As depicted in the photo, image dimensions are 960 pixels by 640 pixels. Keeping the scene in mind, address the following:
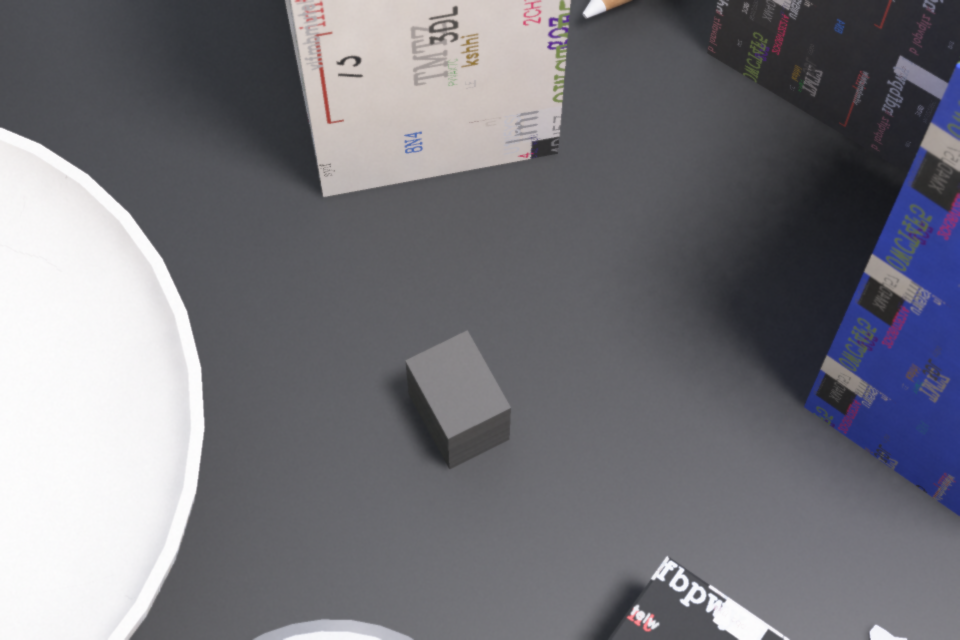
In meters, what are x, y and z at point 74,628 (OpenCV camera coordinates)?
(-0.104, 0.079, 0.522)

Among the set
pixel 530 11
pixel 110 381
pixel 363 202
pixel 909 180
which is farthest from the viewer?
pixel 363 202

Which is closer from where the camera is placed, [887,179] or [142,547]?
[142,547]

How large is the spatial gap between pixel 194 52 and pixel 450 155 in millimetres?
87

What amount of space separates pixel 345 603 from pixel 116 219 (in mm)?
118

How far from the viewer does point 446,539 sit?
1.804ft

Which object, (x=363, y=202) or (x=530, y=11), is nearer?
(x=530, y=11)

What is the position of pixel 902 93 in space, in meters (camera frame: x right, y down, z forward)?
(0.115, -0.062, 0.557)

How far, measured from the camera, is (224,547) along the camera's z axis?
0.549 m

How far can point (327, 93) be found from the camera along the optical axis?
1.742ft

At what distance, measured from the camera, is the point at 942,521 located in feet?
1.811

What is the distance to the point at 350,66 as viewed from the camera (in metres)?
0.520

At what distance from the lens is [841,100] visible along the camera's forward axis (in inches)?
22.81

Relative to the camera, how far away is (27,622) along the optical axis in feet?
1.747

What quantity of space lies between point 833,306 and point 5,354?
0.232 metres

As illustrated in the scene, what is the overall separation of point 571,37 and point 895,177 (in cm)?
10.4

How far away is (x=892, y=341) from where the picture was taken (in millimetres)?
494
